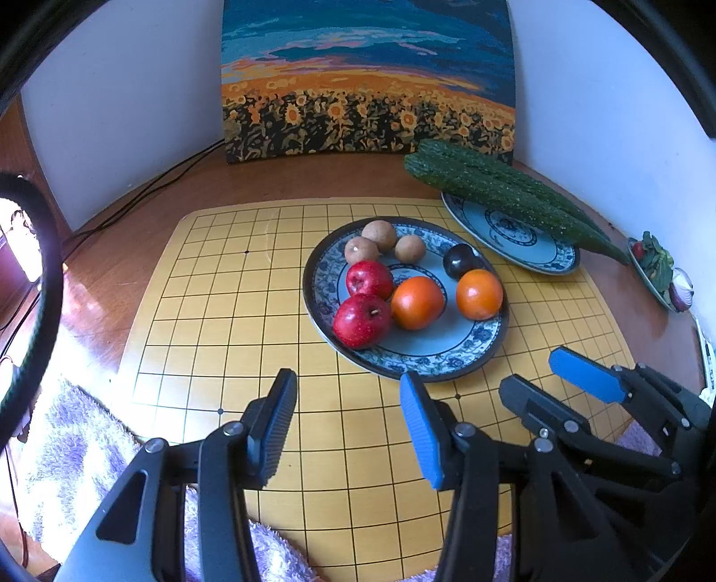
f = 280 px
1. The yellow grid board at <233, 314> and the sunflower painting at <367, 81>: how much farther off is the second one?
11.8 cm.
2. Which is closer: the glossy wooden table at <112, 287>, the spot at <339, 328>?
The spot at <339, 328>.
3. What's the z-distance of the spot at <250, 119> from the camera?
30.8 cm.
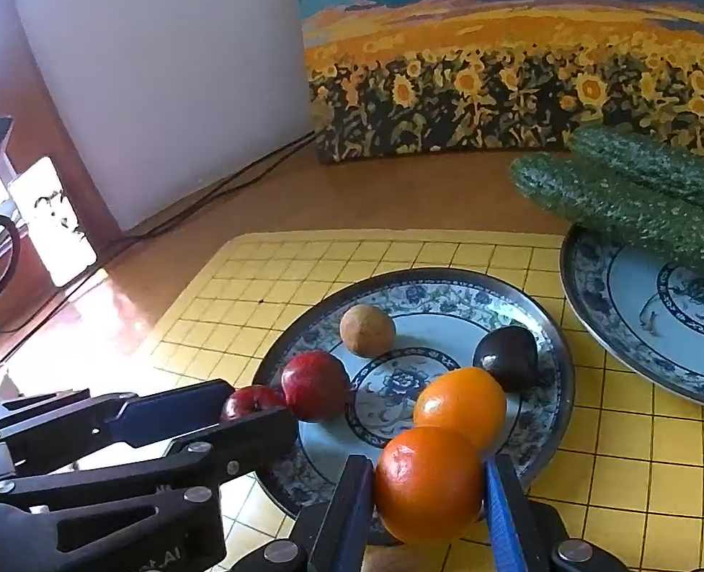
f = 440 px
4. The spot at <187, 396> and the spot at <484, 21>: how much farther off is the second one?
17.2 cm.
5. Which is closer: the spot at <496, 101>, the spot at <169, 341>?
The spot at <169, 341>.
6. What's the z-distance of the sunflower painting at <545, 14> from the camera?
31.1 cm.
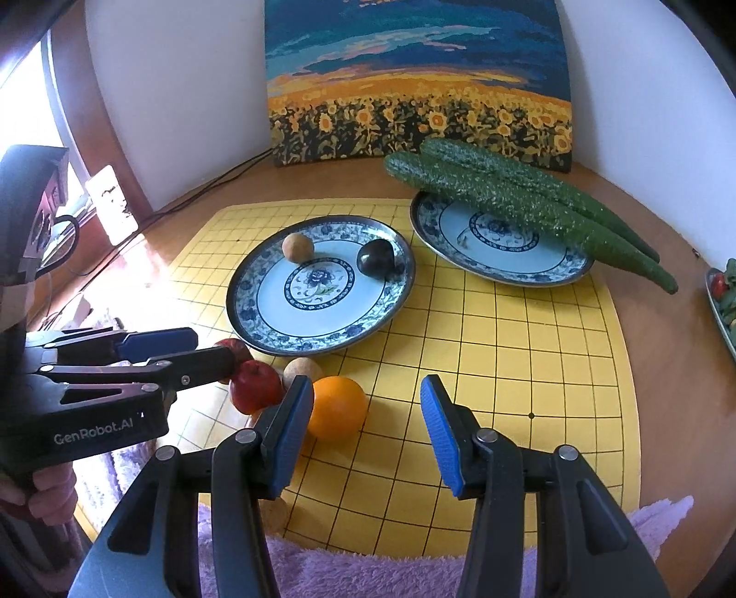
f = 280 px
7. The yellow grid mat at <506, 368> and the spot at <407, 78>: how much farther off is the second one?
15.4 cm.
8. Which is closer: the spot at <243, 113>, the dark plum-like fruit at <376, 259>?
The dark plum-like fruit at <376, 259>.
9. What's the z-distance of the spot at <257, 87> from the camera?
38.2 cm.
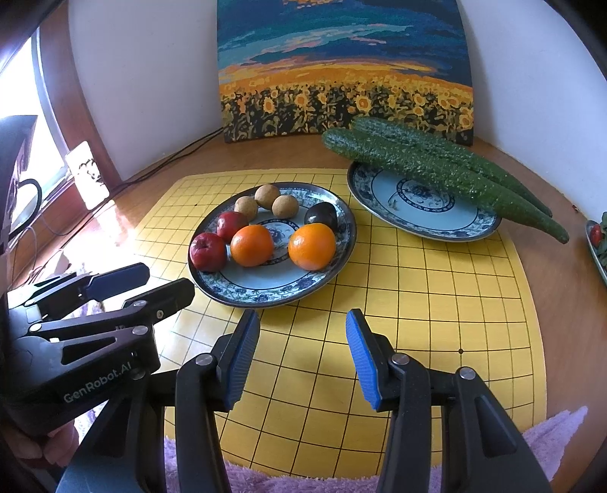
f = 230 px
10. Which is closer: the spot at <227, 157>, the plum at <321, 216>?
The plum at <321, 216>.
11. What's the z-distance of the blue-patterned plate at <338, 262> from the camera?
16.8 cm.
